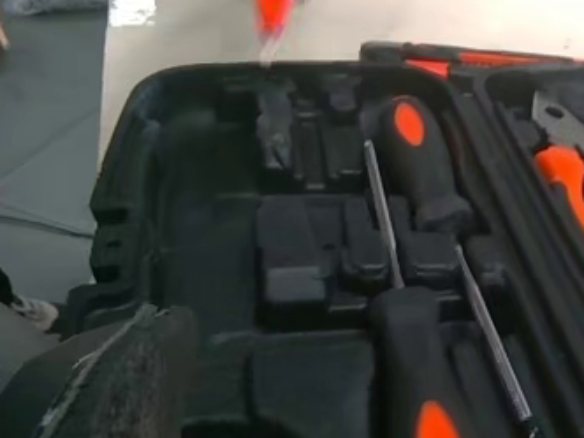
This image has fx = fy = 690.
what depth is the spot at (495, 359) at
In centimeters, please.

20.1 cm

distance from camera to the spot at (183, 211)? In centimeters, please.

26.9 cm

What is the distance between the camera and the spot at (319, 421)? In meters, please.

0.182 m

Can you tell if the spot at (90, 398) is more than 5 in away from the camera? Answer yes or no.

No

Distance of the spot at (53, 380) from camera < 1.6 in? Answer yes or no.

No

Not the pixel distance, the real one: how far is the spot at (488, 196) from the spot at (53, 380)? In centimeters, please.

20.8 cm

